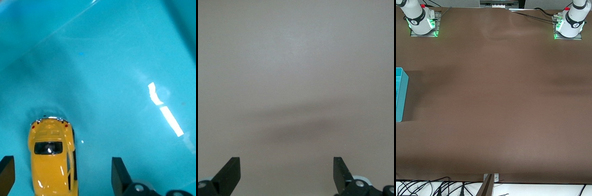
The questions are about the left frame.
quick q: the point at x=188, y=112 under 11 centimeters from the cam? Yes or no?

No

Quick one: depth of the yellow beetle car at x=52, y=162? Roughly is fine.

It's roughly 18 centimeters from the lens.

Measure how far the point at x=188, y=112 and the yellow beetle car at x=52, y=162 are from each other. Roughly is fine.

Roughly 15 centimeters.

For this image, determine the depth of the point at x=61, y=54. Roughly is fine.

I'd estimate 19 centimeters.

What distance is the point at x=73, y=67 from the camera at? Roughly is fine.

19 centimeters.

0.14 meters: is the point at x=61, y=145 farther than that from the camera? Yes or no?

Yes

